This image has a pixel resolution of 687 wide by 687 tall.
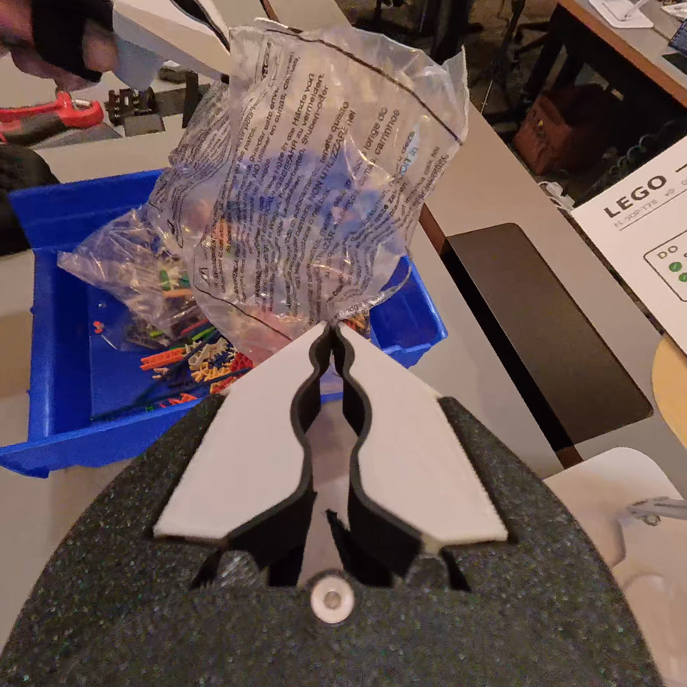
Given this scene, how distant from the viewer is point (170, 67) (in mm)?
710

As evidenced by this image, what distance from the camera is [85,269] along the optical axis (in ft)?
0.916

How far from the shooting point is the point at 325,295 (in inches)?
5.89

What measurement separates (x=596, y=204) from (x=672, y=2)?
7.045 feet

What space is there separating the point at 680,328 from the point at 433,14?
3.395 metres

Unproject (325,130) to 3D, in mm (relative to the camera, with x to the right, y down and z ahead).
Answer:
(-7, -83, 149)

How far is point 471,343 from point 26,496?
15.86 inches

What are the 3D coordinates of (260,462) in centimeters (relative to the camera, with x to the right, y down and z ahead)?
(-1.7, 2.5, 7.5)

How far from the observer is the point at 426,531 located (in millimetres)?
63

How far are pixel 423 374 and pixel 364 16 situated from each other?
3282mm

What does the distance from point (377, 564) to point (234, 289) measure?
0.740ft

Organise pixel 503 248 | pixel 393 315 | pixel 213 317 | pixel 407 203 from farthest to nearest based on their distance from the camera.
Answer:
pixel 503 248, pixel 393 315, pixel 213 317, pixel 407 203

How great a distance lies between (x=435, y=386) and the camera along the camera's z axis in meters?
0.344

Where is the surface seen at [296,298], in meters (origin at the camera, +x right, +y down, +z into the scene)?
(-0.020, -0.018, 0.155)

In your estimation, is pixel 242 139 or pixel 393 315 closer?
pixel 242 139

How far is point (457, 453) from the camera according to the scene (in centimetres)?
7.8

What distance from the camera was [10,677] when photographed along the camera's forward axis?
0.043m

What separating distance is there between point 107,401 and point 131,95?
63.6 cm

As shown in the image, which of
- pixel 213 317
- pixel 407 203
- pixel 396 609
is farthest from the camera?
pixel 213 317

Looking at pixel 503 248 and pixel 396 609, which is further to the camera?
pixel 503 248

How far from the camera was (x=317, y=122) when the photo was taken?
14.9cm

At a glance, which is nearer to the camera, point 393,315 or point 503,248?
point 393,315

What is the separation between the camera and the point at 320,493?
0.950ft
